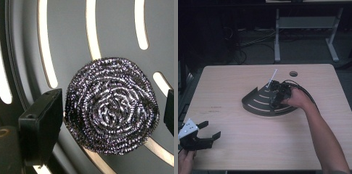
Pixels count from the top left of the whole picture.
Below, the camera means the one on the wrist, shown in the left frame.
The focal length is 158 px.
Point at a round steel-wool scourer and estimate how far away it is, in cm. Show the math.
Pixel: (112, 110)
Edges: (112, 57), (112, 153)
Apparent size = 153 - 57 = 96 px
Actual size ≈ 6.0 cm
Depth = focal length * actual size / apparent size = 158 * 6.0 / 96 = 9.9 cm
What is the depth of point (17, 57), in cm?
12.8
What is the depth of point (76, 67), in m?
0.13
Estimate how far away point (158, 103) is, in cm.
13.1
